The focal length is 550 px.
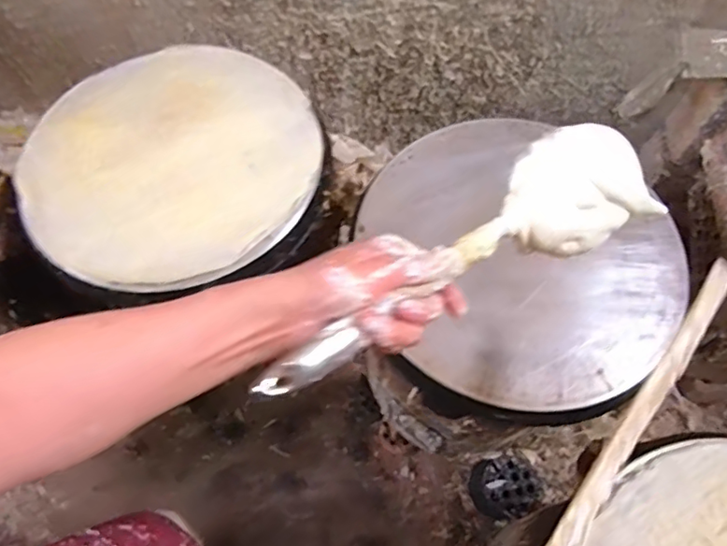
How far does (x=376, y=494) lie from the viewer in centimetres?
131.2

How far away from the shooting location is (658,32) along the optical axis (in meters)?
0.842

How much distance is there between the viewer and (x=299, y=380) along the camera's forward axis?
329 millimetres

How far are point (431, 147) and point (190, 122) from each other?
1.097ft

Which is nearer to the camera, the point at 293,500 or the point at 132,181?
the point at 132,181

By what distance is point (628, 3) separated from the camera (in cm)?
81.7

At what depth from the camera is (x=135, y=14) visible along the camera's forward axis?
1.018 metres

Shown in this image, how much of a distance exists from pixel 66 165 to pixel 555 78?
0.793 meters

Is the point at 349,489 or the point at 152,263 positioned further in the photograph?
the point at 349,489

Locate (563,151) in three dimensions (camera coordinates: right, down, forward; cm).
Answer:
(16.0, -9.7, 44.3)

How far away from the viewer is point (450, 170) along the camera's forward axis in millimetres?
703

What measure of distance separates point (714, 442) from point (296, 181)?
54.8 centimetres

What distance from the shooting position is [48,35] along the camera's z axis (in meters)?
1.109

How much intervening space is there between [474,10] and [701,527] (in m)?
0.760

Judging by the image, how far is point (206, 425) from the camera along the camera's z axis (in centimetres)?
138.2

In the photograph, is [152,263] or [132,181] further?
[132,181]

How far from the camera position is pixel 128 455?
134.4 centimetres

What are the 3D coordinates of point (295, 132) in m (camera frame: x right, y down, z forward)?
(-0.091, -0.189, 0.741)

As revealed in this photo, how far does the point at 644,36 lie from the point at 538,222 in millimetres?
609

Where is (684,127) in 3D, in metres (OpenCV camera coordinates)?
(0.537, -0.243, 0.922)

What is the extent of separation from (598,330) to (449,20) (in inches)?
22.26

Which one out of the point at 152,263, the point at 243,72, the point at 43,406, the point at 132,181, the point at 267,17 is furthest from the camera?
the point at 267,17

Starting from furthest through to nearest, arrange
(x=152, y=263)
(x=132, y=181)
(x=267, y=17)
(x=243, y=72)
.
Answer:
(x=267, y=17), (x=243, y=72), (x=132, y=181), (x=152, y=263)
